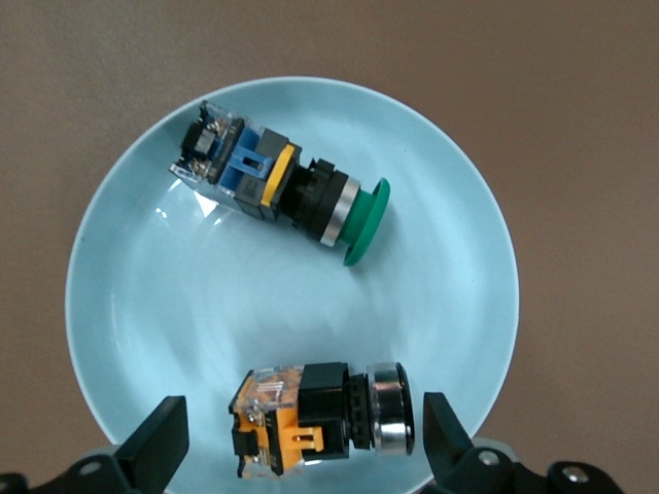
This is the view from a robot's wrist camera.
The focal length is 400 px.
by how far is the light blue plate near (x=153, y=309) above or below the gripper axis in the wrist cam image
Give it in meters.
0.036 meters up
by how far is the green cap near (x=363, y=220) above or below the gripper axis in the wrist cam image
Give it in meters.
0.075 meters up
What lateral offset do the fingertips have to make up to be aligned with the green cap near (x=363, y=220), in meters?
0.022 meters to the right
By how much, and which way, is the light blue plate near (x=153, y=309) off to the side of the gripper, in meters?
0.068 meters to the left
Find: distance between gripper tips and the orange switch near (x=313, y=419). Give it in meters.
0.019 meters
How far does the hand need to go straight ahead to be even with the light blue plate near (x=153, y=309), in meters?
0.012 meters
